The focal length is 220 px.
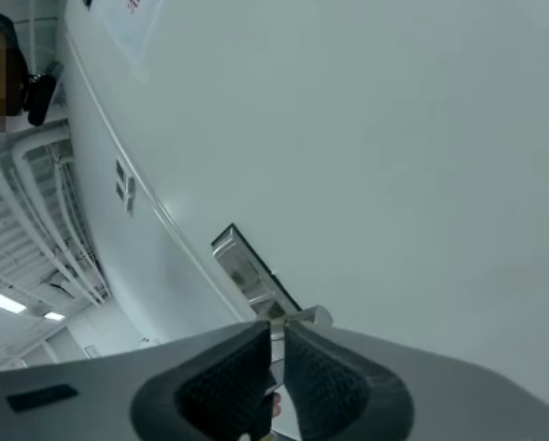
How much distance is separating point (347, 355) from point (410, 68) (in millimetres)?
179

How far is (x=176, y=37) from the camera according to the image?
23.2cm

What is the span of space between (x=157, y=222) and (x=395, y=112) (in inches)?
22.12

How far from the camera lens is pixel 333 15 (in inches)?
5.28

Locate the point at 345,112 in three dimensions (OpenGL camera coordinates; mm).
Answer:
(58, 88, -166)

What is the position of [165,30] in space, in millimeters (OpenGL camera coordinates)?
(-157, 273, -239)

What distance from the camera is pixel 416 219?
0.167 meters

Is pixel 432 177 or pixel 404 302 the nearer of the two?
pixel 432 177

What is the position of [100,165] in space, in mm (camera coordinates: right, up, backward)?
(-689, 215, -730)

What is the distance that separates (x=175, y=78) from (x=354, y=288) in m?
0.361

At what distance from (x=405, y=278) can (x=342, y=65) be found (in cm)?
19.7

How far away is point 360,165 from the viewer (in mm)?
177

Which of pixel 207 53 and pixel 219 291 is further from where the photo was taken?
pixel 219 291

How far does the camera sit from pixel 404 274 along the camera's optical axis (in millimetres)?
191

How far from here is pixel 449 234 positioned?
0.153m

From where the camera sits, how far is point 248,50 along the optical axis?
0.189 m

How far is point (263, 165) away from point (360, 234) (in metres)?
0.125

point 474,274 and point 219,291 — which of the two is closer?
point 474,274

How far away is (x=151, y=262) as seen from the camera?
0.749 meters

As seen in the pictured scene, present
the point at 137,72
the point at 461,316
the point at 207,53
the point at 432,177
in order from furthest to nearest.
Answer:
the point at 137,72 > the point at 207,53 > the point at 461,316 > the point at 432,177

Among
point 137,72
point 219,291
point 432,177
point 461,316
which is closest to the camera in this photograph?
point 432,177

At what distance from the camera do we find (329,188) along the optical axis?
0.204 metres

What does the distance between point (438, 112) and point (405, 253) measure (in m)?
0.120
